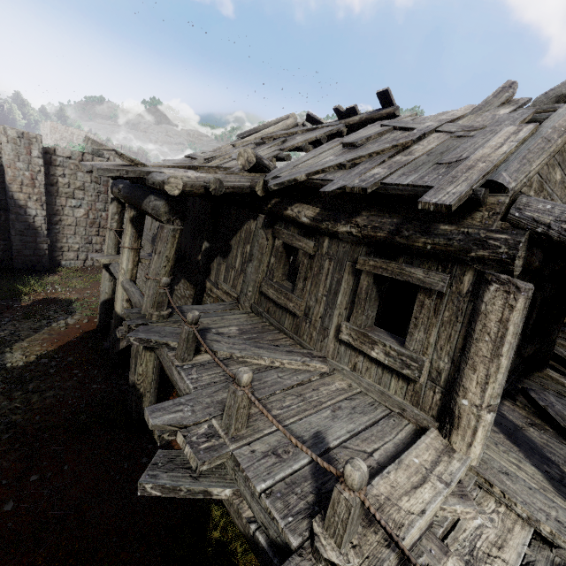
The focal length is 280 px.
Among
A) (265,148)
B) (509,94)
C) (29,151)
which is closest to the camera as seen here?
(509,94)

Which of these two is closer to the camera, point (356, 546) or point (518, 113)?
point (356, 546)

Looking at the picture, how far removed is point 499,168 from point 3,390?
10101 mm

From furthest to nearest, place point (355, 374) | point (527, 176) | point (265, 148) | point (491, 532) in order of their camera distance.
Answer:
point (265, 148), point (355, 374), point (527, 176), point (491, 532)

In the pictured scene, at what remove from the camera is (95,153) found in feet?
48.7

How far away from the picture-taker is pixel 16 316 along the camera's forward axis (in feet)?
31.2

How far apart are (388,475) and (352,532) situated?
36.3 inches

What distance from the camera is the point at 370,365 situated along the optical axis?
442 centimetres

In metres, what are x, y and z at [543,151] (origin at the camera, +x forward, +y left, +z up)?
(3.58, -3.29, 1.66)

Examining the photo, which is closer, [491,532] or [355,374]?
[491,532]

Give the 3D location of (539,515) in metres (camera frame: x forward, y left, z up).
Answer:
(2.92, -2.64, -2.39)

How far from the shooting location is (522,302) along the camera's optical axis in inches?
120

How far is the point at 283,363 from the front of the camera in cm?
464

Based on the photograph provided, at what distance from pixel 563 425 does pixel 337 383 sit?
356 centimetres

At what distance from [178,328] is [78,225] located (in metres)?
14.3

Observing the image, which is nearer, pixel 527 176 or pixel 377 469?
pixel 377 469

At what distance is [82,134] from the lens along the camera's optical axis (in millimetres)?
53250

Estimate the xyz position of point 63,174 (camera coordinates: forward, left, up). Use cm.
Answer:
(1414, 1098, 541)

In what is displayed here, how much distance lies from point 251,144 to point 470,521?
990 centimetres

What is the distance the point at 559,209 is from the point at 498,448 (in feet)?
10.3

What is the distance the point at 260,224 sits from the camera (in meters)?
6.49

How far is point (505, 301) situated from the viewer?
3062 mm

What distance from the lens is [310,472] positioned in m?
2.93
